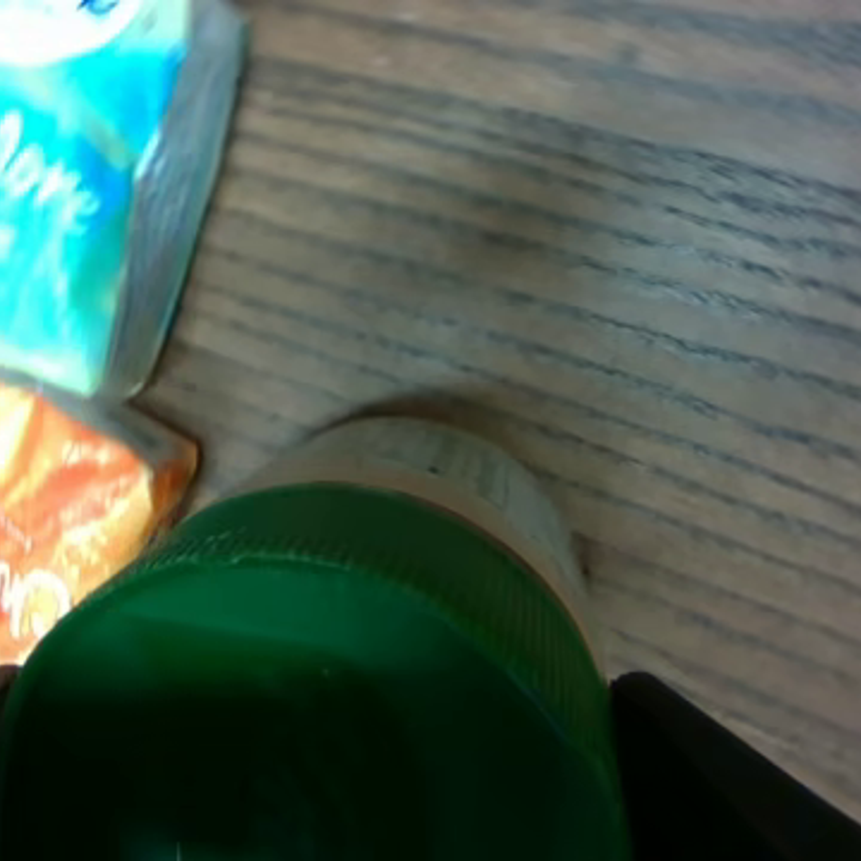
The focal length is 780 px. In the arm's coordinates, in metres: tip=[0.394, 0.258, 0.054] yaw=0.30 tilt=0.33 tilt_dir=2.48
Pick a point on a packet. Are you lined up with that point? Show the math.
Packet: pixel (65, 96)
Going straight down, the gripper lands at: (340, 712)
Offset right in the image ≈ -0.051 m
Offset up in the image ≈ 0.082 m
Image right, in the arm's axes = (cos(yaw), sin(yaw)) = (cos(0.30), sin(0.30)) = (0.955, 0.296)
Image up, in the arm's axes = (-sin(yaw), cos(yaw)) = (-0.296, 0.955)
Move = offset right × image right + offset up × image up = -0.051 × (0.955, 0.296) + 0.082 × (-0.296, 0.955) = (-0.073, 0.063) m
Goal = tip + move = (0.394, 0.258) + (-0.073, 0.063) = (0.321, 0.321) m
Length of the move = √((-0.073)² + 0.063²) = 0.096 m
Lined up (within 0.02 m)? 0.096 ≥ 0.02, so no
